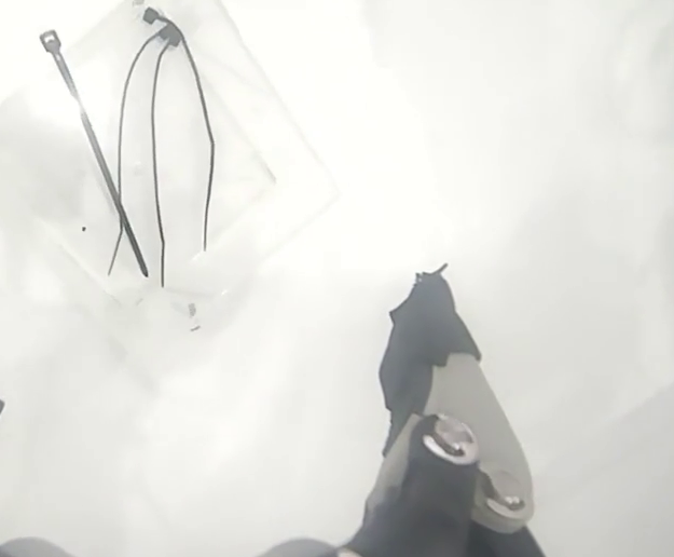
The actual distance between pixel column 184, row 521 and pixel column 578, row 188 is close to 0.263 m.
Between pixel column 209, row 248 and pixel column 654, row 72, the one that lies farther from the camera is pixel column 654, row 72.
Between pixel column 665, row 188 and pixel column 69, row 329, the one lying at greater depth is pixel column 665, row 188.
